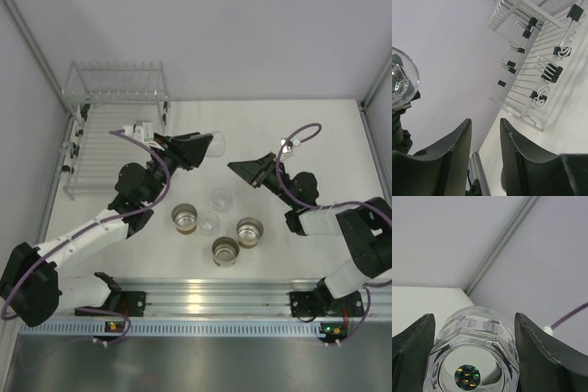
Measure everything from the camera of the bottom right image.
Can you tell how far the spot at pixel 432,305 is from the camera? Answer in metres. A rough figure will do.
0.76 metres
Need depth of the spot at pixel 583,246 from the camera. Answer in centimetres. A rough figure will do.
74 centimetres
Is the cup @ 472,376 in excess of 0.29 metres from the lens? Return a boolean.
false
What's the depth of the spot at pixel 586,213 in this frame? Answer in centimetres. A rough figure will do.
74 centimetres
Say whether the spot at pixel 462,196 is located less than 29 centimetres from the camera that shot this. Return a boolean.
false
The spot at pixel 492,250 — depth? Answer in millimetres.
916 millimetres
